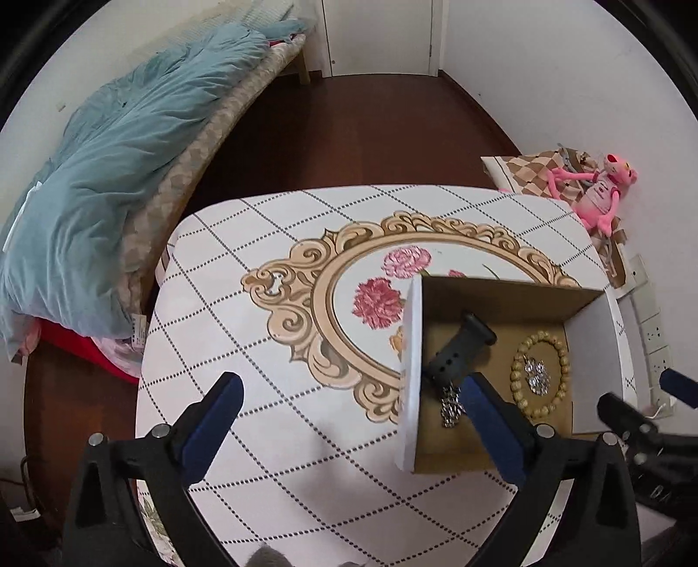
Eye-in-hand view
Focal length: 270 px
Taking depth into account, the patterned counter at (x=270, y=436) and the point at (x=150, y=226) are 39.2 cm apart.
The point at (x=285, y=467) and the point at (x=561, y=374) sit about 25.8 cm from each other.
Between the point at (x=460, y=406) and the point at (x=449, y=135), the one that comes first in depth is the point at (x=460, y=406).
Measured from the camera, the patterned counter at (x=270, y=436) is 18.9 cm away.
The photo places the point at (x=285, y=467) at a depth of 17.7 cm.
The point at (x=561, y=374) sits 18.6 cm from the camera.
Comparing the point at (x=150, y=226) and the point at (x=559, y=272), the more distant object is the point at (x=150, y=226).
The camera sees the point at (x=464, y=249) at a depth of 25.5 cm.
